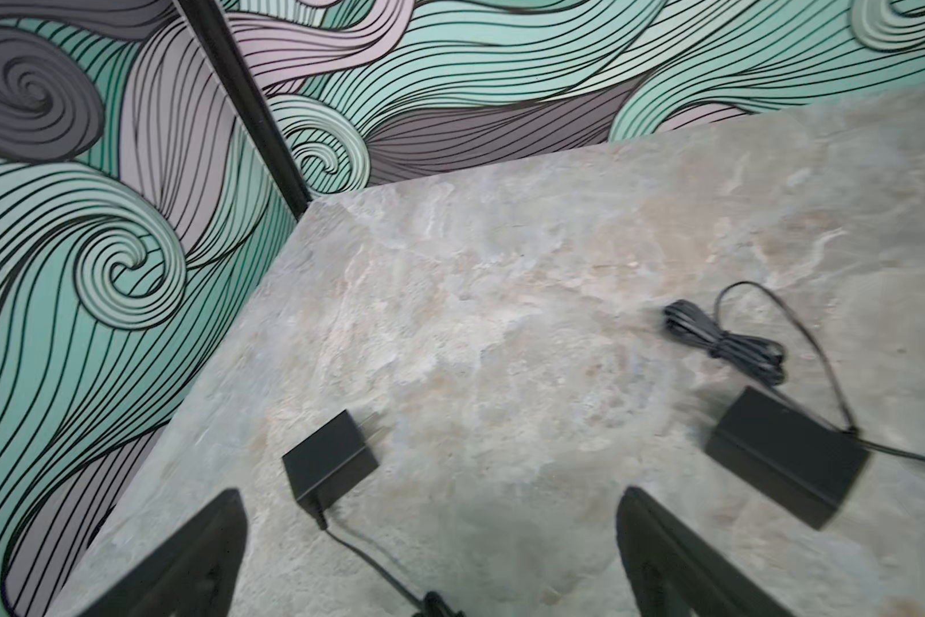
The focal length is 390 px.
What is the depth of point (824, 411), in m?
0.208
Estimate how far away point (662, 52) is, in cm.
43.2
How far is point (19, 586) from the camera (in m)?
0.274
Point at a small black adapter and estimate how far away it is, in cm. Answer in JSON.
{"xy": [799, 460], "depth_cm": 17.6}
